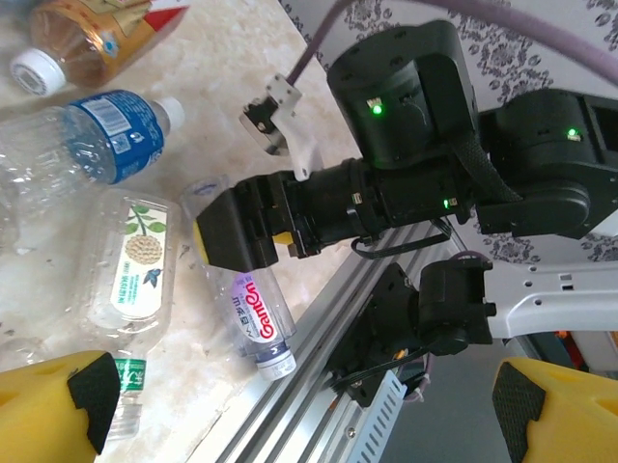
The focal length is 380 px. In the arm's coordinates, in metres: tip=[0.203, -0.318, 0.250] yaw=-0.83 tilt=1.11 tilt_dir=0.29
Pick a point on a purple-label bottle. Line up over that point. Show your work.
Purple-label bottle: at (256, 323)
Where the gripper would land: (74, 409)
Gap right in the image ~ 0.107 m
Gap up in the image ~ 0.067 m
Image right, in the arm's axes = (cos(yaw), sin(yaw)) = (cos(-0.83), sin(-0.83)) = (0.675, -0.738)
Image up, in the arm's axes = (-sin(yaw), cos(yaw)) = (0.738, 0.675)
Move = gap right * image right + gap up * image up = 0.107 * (0.675, -0.738) + 0.067 * (0.738, 0.675) = (0.122, -0.034) m
Goal = tip + move = (0.203, -0.318) + (0.122, -0.034) = (0.325, -0.352) m
Distance to move = sqrt(0.122**2 + (-0.034)**2) = 0.127 m
Lined up already (within 0.02 m)? 0.127 >= 0.02, so no
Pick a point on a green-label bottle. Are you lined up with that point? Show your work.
Green-label bottle: at (135, 265)
Where the gripper would land: (74, 409)
Gap right in the image ~ 0.002 m
Gap up in the image ~ 0.085 m
Image right, in the arm's axes = (cos(yaw), sin(yaw)) = (cos(-0.83), sin(-0.83)) = (0.675, -0.738)
Image up, in the arm's axes = (-sin(yaw), cos(yaw)) = (0.738, 0.675)
Move = gap right * image right + gap up * image up = 0.002 * (0.675, -0.738) + 0.085 * (0.738, 0.675) = (0.064, 0.056) m
Goal = tip + move = (0.203, -0.318) + (0.064, 0.056) = (0.267, -0.262) m
Distance to move = sqrt(0.064**2 + 0.056**2) = 0.085 m
Lined up (within 0.02 m)? 0.085 >= 0.02, so no
